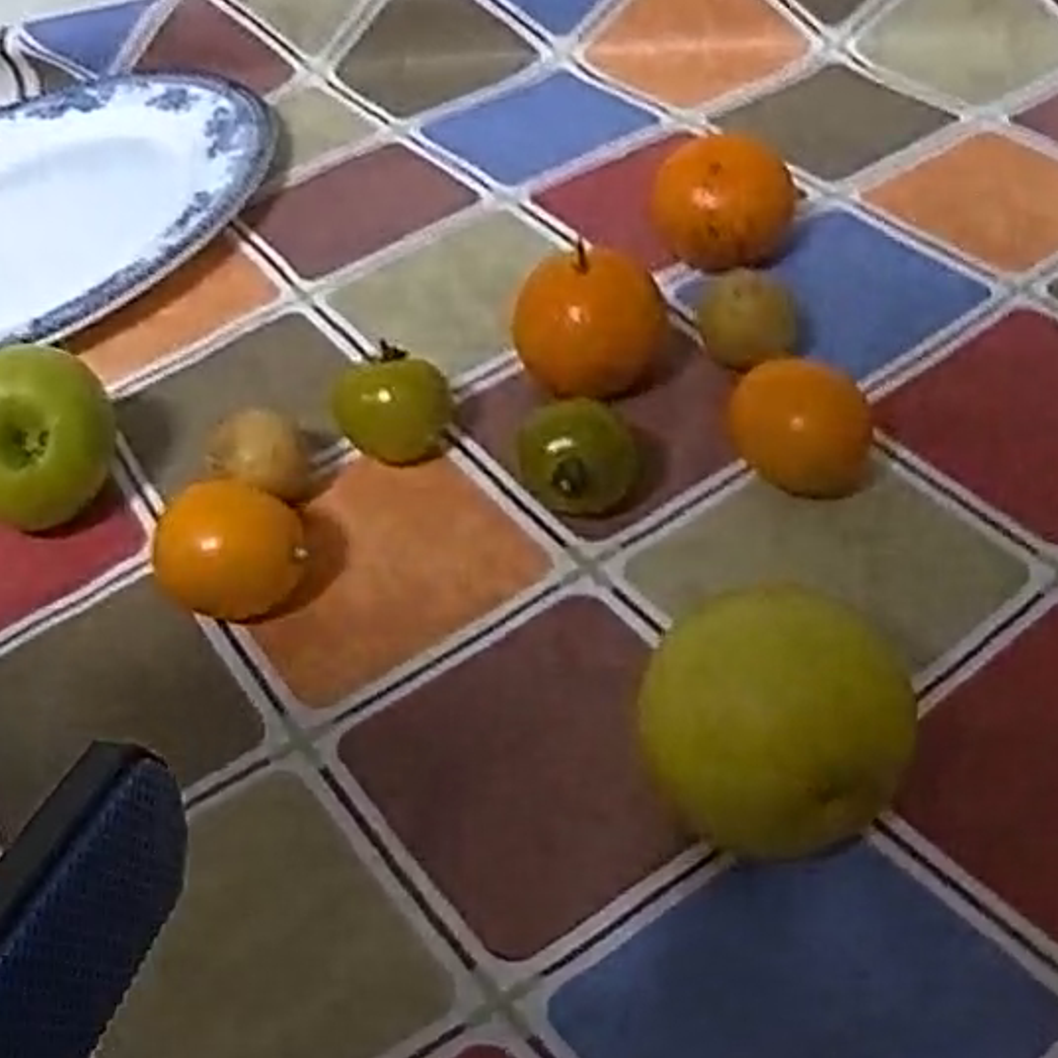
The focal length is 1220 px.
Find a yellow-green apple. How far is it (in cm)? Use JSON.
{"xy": [774, 721], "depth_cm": 19.9}
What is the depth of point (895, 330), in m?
0.340
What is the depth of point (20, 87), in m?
0.512
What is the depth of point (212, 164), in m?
0.431
